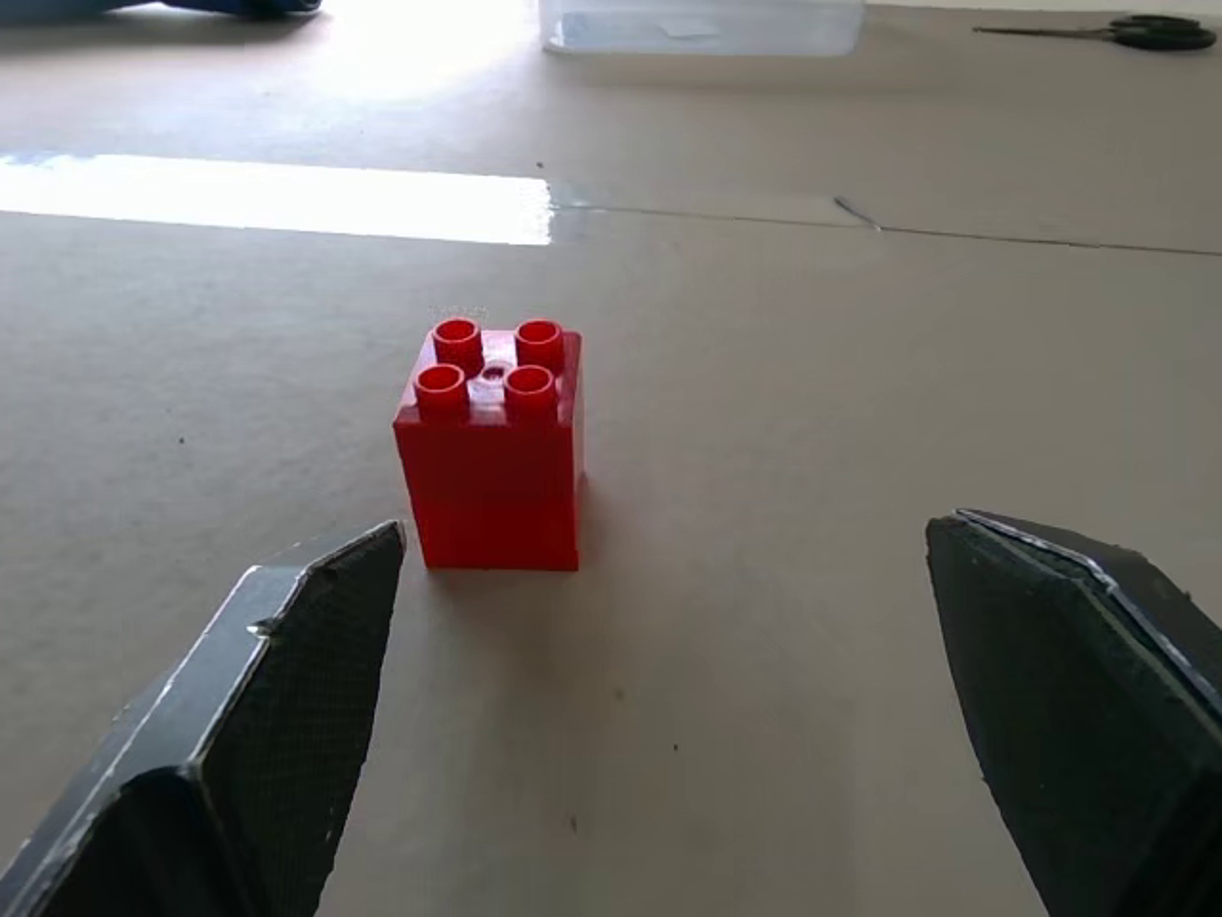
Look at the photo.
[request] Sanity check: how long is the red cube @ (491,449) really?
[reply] Along its longest axis, the red cube @ (491,449) measures 4.7 cm.
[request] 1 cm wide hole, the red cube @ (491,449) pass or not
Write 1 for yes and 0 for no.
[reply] 0
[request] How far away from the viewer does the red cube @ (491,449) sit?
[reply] The camera sees the red cube @ (491,449) at a depth of 13.6 cm.
